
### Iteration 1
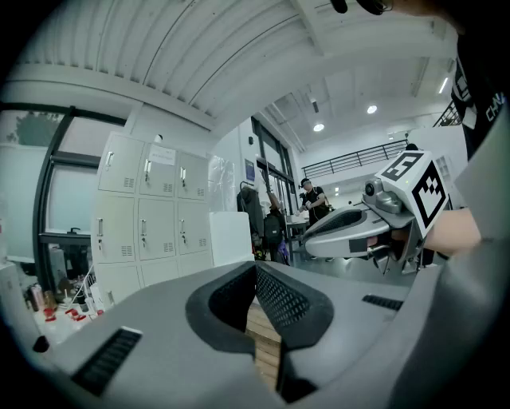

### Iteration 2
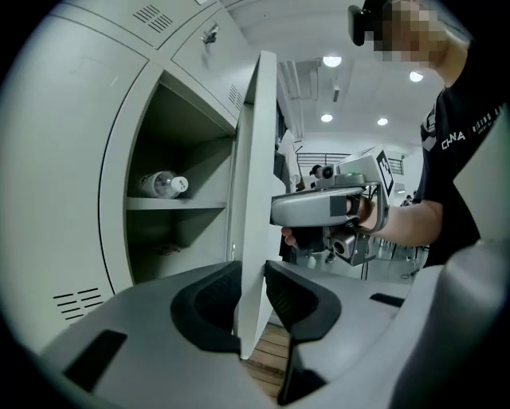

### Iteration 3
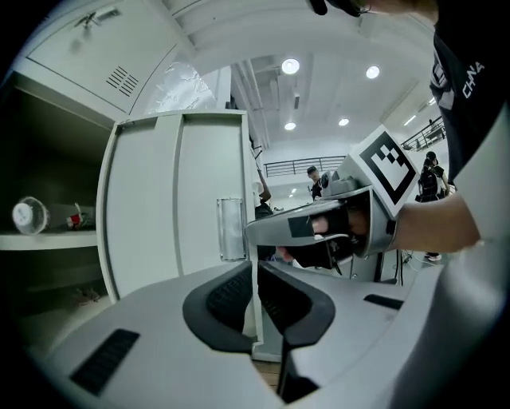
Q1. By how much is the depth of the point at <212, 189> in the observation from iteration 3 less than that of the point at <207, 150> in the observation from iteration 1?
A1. 160.0cm

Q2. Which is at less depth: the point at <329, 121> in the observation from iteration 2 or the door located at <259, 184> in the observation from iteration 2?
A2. the door located at <259, 184> in the observation from iteration 2

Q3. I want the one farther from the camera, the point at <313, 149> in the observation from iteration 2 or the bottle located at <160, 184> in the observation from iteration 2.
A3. the point at <313, 149> in the observation from iteration 2

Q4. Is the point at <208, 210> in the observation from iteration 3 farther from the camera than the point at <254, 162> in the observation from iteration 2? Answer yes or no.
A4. yes

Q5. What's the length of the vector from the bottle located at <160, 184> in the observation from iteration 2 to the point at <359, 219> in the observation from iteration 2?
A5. around 34.8cm

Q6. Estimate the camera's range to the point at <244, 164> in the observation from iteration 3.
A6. around 16.9cm

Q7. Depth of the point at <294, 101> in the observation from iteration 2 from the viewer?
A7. around 396.9cm

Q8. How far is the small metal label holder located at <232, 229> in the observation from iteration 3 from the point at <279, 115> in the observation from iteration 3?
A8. around 642.1cm

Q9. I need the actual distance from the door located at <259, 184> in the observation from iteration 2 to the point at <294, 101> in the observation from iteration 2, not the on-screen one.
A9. around 591.0cm

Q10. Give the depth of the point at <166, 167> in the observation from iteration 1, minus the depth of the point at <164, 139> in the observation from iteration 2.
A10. 48.2cm

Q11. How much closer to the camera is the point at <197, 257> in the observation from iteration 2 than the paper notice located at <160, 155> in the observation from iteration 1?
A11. 37.4cm

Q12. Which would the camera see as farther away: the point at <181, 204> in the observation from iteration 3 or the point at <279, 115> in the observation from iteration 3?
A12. the point at <279, 115> in the observation from iteration 3

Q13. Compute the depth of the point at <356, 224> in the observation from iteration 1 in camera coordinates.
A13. around 12.0cm

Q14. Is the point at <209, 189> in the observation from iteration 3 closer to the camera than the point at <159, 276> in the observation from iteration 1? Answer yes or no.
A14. yes

